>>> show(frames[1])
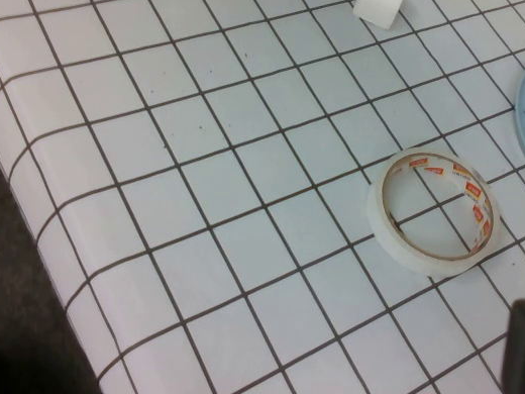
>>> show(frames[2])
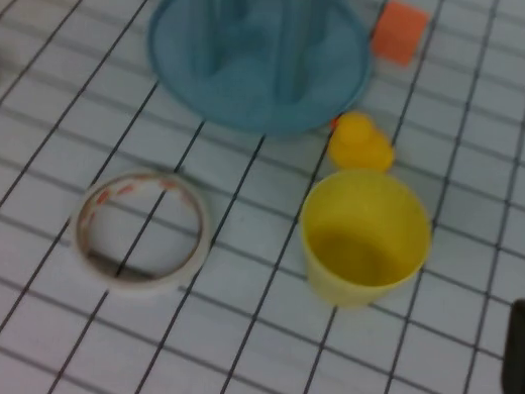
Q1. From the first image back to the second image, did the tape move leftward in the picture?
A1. yes

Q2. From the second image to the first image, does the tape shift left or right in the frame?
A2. right

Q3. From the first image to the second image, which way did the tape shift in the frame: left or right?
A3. left

